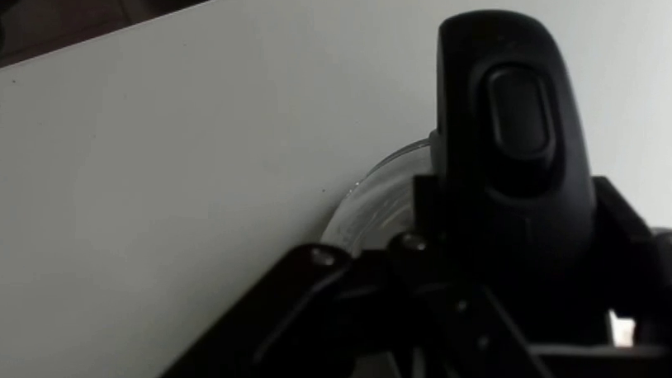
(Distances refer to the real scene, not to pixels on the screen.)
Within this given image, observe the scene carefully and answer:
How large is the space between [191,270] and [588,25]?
0.284m

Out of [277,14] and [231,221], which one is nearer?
[277,14]

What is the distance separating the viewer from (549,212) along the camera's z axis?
0.445ft

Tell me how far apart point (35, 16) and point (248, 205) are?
984 millimetres

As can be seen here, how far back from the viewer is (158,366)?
40.2 cm

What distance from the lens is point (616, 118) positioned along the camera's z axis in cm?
35.0

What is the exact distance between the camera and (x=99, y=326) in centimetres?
40.1

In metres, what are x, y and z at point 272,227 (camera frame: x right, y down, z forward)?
(-0.038, 0.023, 0.381)

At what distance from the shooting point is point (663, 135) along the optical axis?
0.349 meters

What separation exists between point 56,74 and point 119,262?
0.120 meters

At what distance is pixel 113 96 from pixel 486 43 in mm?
278

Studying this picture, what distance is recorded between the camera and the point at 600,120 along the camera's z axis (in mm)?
351

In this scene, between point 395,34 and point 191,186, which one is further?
point 191,186

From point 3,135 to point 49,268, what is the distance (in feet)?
0.280

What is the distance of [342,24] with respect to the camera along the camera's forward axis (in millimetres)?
355

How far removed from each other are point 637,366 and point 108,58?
351 millimetres

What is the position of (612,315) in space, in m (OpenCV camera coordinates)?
(0.069, 0.032, 0.147)

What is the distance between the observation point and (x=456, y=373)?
0.276 feet

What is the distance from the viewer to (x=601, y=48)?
34.3 cm

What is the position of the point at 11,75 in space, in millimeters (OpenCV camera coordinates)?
(-192, -69, 379)

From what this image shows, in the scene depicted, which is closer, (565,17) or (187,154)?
(565,17)
